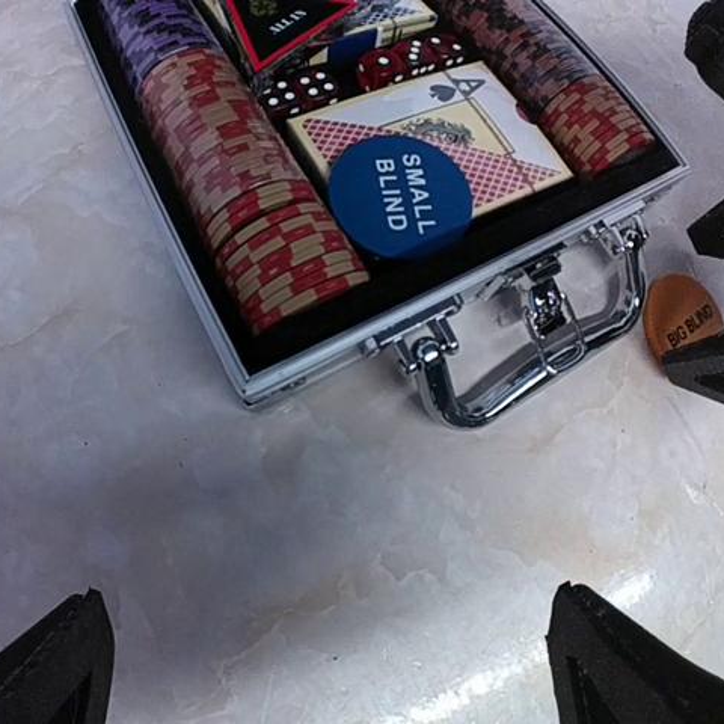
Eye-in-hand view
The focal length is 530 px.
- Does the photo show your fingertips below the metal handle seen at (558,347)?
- Yes.
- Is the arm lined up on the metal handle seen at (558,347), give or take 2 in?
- no
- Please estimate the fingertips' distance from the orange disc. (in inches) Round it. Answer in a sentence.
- From the fingertips, the distance to the orange disc comes to 8 in.
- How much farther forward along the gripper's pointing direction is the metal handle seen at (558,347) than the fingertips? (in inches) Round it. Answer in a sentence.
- The along-axis distance from the fingertips to the metal handle seen at (558,347) works out to 4 in.
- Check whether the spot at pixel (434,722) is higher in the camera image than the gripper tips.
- No.
